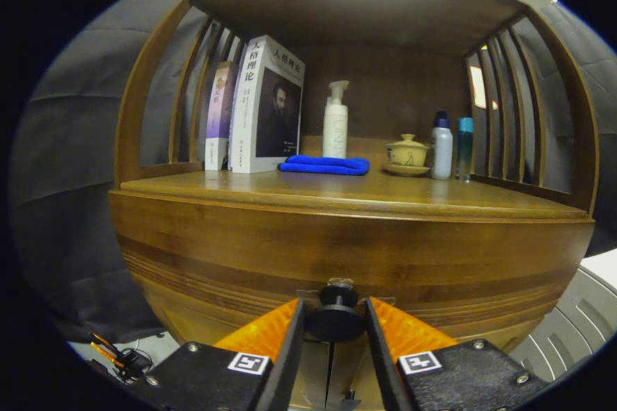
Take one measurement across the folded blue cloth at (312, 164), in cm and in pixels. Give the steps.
Actual span ≈ 13.8 cm
Opposite edges: (282, 163), (369, 167)
Apparent span = √((369 - 282)² + (167 - 163)²) = 87 px
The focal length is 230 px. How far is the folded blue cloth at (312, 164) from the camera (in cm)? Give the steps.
Distance = focal length × actual span / apparent span = 230 × 13.8 / 87 = 36.5 cm
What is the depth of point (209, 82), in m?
0.303
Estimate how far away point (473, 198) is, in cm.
17.9
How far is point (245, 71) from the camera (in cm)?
27.1
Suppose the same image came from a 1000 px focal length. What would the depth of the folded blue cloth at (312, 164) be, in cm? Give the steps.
Distance = focal length × actual span / apparent span = 1000 × 13.8 / 87 = 158.6 cm
